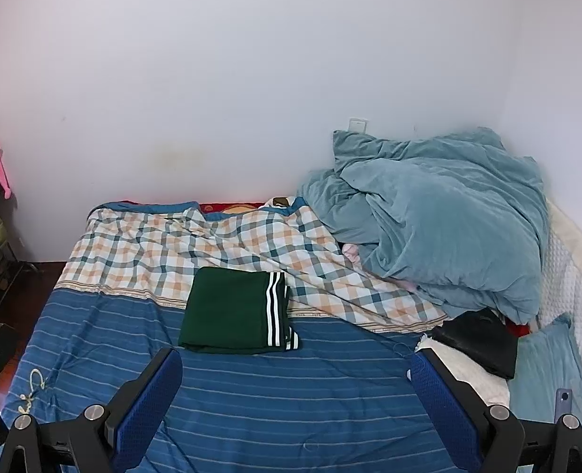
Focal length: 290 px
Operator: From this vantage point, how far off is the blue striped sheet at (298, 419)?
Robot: 0.573 metres from the camera.
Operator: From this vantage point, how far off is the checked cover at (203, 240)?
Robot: 1.028 metres from the camera.
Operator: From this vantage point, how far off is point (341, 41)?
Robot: 0.875 metres from the camera.
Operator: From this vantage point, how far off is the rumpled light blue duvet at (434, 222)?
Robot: 0.706 metres from the camera.
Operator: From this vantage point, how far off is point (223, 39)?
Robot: 0.857 metres from the camera.
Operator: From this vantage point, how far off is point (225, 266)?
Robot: 0.933 metres from the camera.
